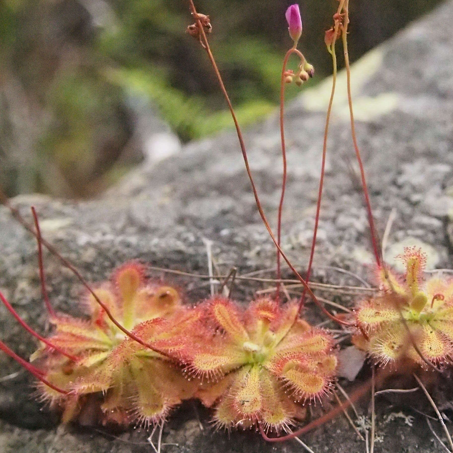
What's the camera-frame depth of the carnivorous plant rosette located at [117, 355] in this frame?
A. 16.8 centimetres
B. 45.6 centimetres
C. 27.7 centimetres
A.
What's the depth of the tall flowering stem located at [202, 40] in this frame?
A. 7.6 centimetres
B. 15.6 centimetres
B.
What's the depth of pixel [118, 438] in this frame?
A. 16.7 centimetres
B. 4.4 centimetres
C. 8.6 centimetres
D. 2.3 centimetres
A.
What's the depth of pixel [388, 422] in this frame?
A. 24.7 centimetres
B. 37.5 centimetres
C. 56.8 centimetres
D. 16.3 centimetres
D.
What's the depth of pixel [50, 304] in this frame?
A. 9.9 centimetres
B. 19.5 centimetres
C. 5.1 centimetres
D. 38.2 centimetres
B.
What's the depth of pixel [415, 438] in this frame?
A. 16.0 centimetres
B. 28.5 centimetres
A.
